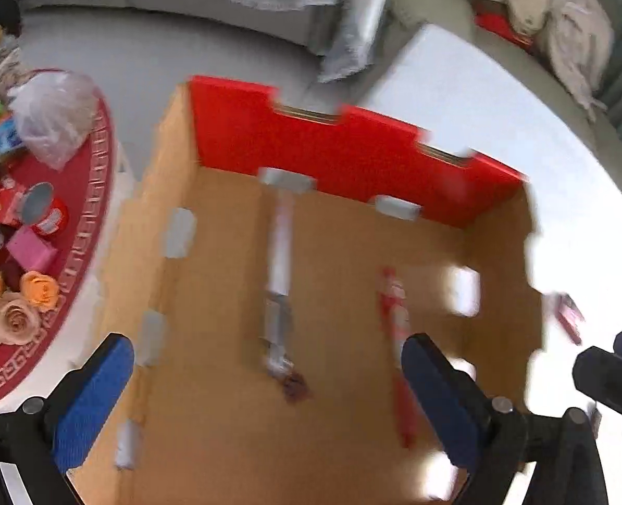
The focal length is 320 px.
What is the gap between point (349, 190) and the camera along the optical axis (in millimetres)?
243

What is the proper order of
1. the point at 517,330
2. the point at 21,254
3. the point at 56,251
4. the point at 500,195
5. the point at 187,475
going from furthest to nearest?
1. the point at 56,251
2. the point at 21,254
3. the point at 500,195
4. the point at 517,330
5. the point at 187,475

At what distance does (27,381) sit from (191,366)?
0.361 m

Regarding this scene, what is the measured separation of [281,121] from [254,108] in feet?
0.060

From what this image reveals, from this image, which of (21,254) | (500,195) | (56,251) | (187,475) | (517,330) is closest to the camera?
(187,475)

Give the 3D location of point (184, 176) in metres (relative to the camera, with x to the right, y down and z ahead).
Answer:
(-0.085, -0.052, 0.201)

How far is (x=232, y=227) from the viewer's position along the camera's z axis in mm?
223

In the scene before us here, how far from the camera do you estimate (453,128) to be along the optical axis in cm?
32.2

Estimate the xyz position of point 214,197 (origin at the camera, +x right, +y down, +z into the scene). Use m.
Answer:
(-0.071, -0.041, 0.227)

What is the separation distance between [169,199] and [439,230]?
0.216 m

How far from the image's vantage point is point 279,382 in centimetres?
19.6

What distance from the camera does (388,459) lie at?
0.637 ft

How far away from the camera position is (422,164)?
7.92 inches

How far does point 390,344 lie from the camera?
0.221 m

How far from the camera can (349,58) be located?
2.547 ft

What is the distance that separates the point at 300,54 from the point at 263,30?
0.184 metres

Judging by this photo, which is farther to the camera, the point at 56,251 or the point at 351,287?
the point at 56,251

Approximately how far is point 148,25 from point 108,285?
55.05 inches

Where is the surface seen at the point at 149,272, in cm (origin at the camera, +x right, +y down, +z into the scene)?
(-9.5, 1.2, 17.2)

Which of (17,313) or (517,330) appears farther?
(17,313)

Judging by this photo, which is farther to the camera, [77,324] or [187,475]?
[77,324]

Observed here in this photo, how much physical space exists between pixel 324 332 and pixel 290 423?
0.216 ft

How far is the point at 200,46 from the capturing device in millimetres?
954
